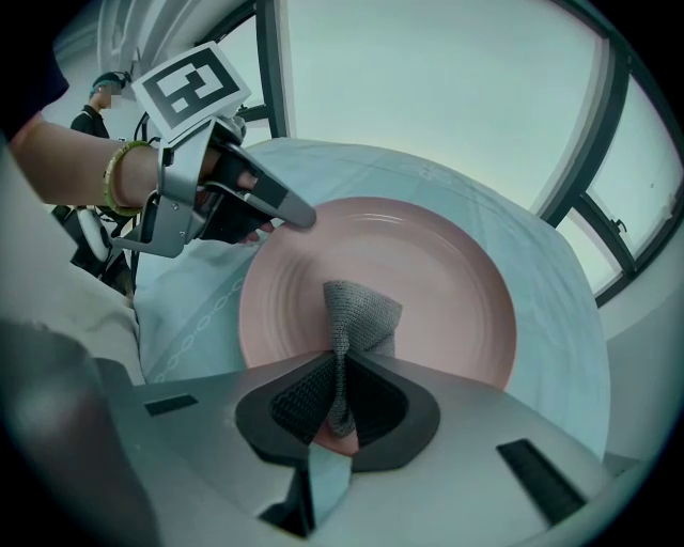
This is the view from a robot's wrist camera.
### What's the z-distance of the plate at pixel <449, 288> from the camera?
Around 6.1 in

### So how far away from us is the spot at pixel <243, 310> in this picture?
Around 4.3 in

### Please determine how far apart the spot at pixel <361, 280> and the plate at pixel <449, 288> are.
Around 3.8 in

### What is the true 3D distance from the spot at pixel <304, 176> to the spot at pixel <224, 286>?
Around 10.9 in

### For this image, determine the depth of the spot at pixel <390, 352>.
Around 4.9 in

### Nearer to camera: the spot at pixel <304, 176>, or the spot at pixel <224, 286>?
The spot at pixel <224, 286>

### distance camera the spot at pixel <361, 280>
Around 6.4 in

### Estimate, in the real 3D scene, the distance from the spot at pixel <301, 176> to the spot at pixel <390, 352>.
Around 14.1 in

